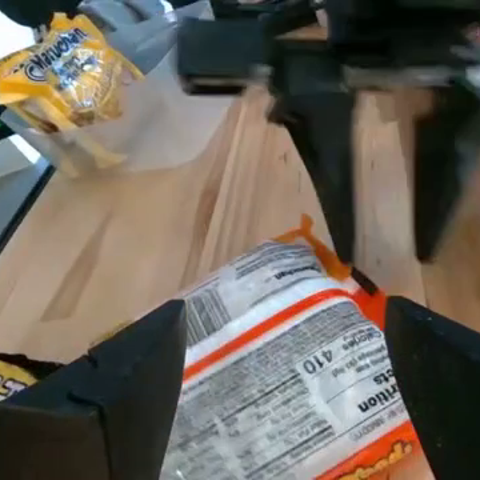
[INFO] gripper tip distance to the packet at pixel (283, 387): 6.5 cm
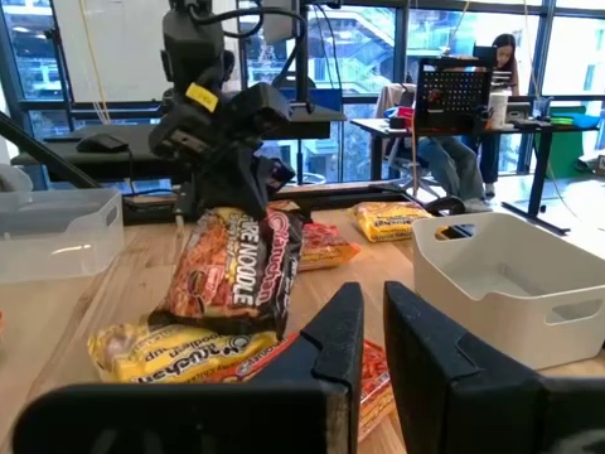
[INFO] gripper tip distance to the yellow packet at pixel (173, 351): 27.1 cm
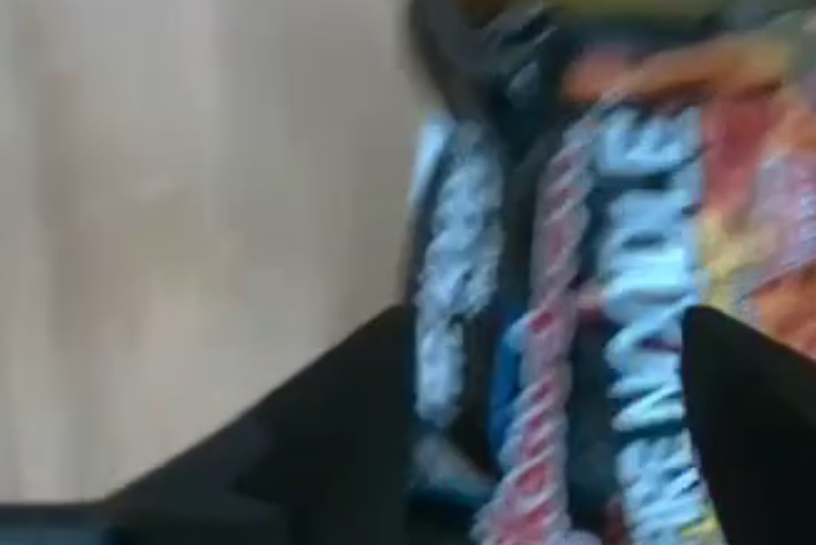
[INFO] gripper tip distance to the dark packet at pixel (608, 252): 1.9 cm
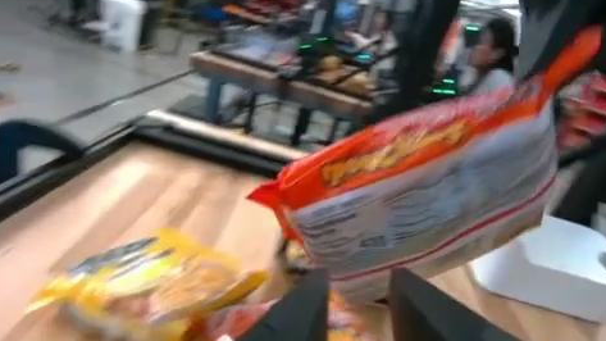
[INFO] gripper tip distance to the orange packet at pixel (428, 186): 6.5 cm
